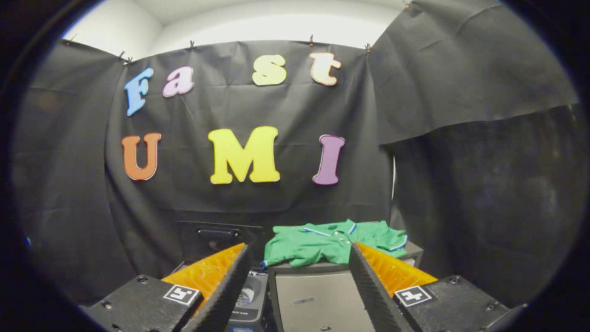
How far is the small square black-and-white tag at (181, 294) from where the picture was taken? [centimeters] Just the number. 5.7
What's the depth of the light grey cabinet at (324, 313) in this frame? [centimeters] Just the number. 38.2
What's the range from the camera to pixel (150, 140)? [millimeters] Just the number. 843
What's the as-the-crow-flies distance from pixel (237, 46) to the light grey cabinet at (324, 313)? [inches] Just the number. 55.1
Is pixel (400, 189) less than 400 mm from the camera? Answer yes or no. No
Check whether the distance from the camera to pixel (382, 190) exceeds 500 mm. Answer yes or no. Yes
